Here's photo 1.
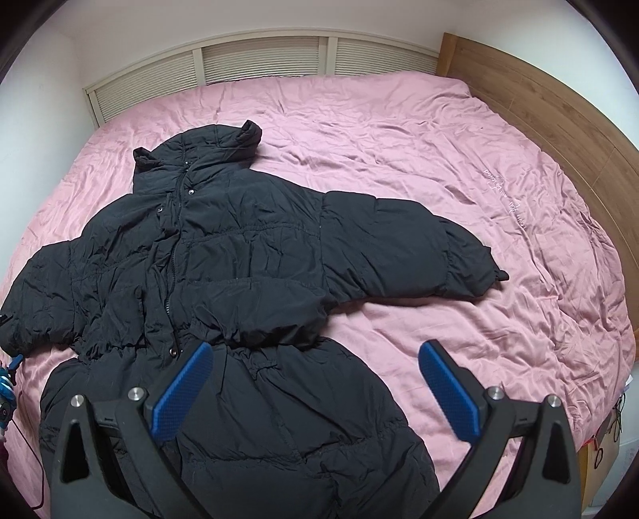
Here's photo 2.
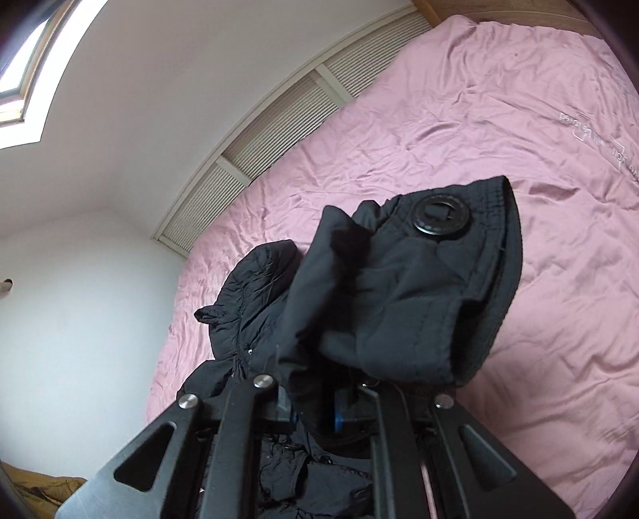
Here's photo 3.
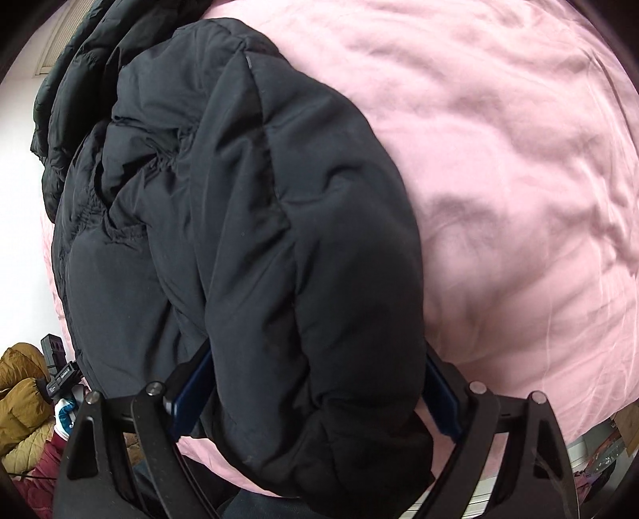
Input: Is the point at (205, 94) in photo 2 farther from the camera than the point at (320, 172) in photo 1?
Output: Yes
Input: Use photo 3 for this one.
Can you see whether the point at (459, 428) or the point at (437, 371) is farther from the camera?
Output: The point at (437, 371)
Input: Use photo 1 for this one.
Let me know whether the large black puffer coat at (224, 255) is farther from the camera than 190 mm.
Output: Yes
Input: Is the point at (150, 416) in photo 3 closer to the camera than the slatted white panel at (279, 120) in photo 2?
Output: Yes
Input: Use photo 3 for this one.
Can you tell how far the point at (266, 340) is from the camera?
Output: Approximately 74 mm
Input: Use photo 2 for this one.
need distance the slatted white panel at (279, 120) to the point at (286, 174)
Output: Approximately 483 mm
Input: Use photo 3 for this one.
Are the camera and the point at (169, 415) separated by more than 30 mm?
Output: Yes
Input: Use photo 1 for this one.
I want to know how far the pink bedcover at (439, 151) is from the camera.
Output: Approximately 610 mm
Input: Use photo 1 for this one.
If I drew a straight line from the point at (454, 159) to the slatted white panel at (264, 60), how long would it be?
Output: Approximately 1150 mm
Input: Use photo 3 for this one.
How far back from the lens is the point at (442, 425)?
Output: Approximately 66 mm
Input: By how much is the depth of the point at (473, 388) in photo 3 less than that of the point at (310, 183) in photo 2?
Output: 678 mm
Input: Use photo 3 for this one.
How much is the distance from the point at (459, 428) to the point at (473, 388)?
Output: Approximately 15 mm
